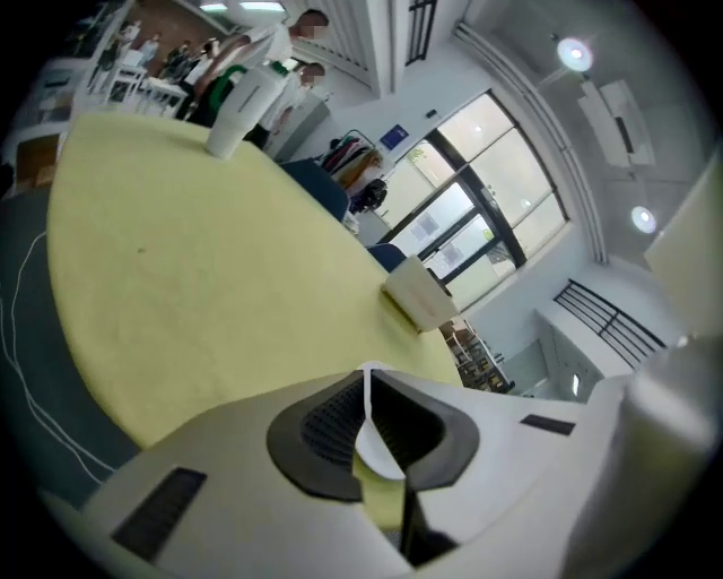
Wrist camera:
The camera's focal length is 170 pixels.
Report the depth value at the spot at (362, 291).
1.3 ft.
Find the real distance, not the image one, between the spot at (473, 258) and the spot at (444, 264).
2.2 ft.
What depth would a depth sensor at the camera report for the spot at (484, 271)?
11.0 ft.
How far away does the spot at (473, 258) sit from the point where this was shot?
10.8 ft.
